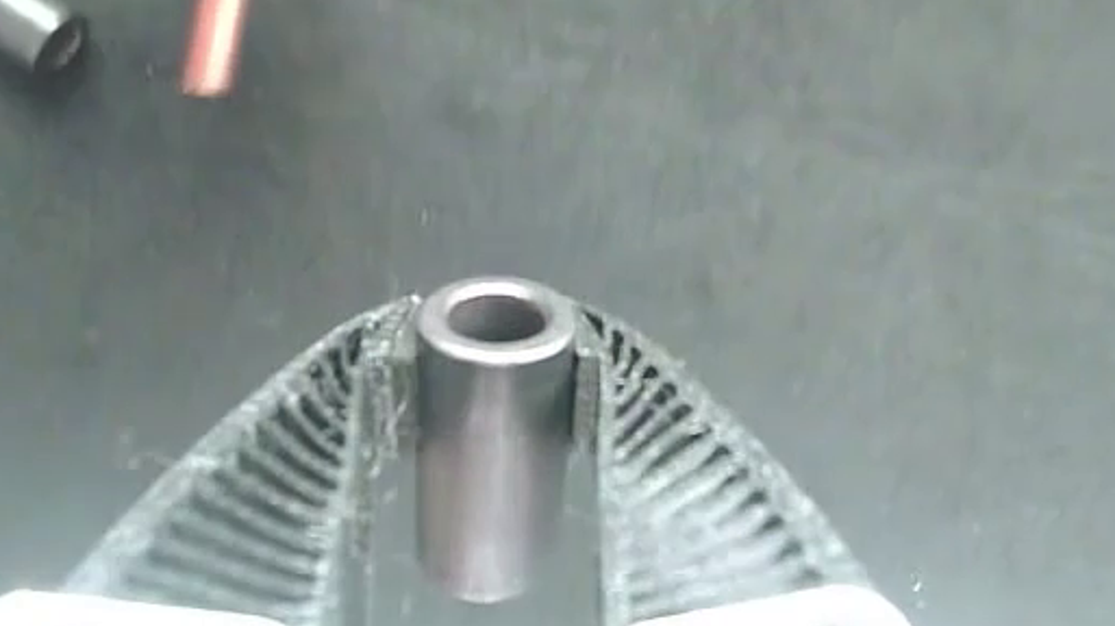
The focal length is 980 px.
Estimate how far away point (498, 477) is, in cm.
12.2
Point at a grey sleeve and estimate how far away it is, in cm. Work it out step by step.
Position in the image: (487, 455)
Edge pixels: (497, 279), (497, 601)
Apparent span = 601 - 279 = 322 px
Real span ~ 4.3 cm
Distance from the camera = focal length * real span / apparent span = 980 * 4.3 / 322 = 13.1 cm
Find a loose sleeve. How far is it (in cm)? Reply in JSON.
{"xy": [1, 1], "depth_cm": 21.7}
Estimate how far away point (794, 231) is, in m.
0.246
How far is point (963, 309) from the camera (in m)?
0.249
